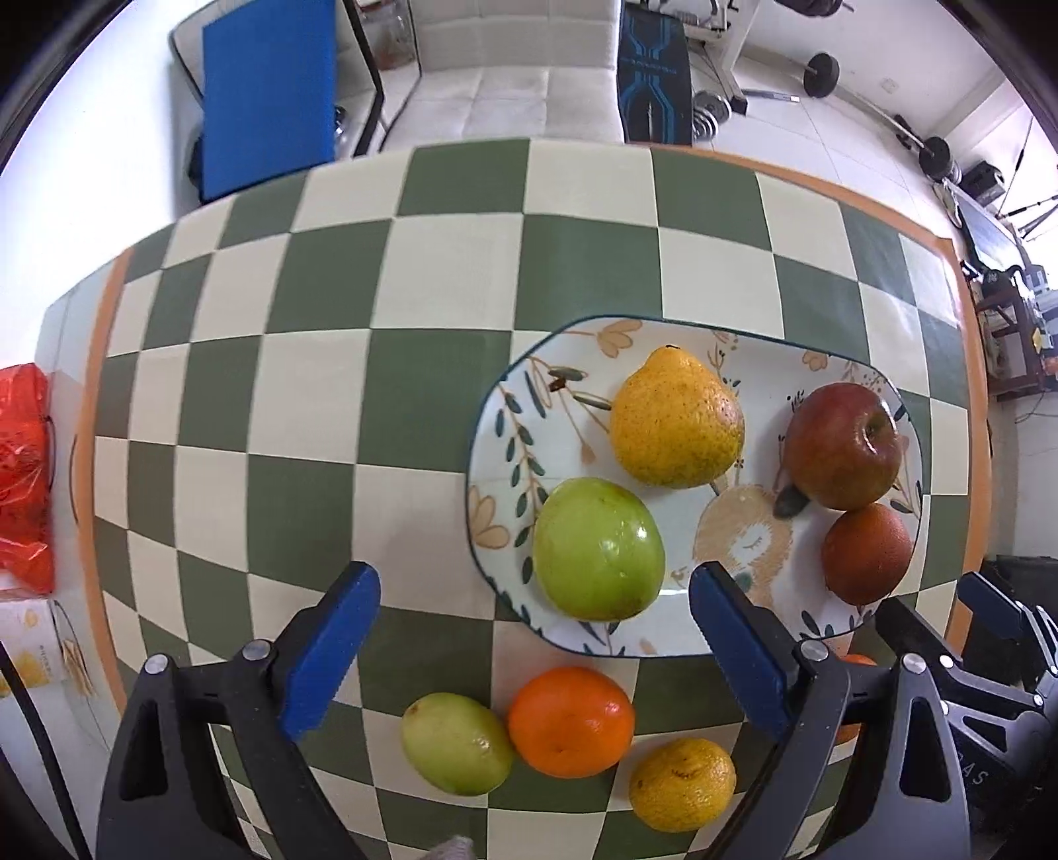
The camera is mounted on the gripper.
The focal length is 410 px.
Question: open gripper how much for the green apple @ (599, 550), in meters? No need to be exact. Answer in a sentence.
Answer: That'd be about 0.06 meters.

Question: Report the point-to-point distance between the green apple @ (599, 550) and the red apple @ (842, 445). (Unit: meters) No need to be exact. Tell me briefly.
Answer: About 0.12 meters, straight-line.

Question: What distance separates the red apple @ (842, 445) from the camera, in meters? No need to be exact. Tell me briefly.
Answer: 0.14 meters or so.

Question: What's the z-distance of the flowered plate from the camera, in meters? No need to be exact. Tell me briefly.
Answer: 0.18 meters from the camera.

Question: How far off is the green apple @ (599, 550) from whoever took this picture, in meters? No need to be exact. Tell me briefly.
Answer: 0.14 meters, roughly.

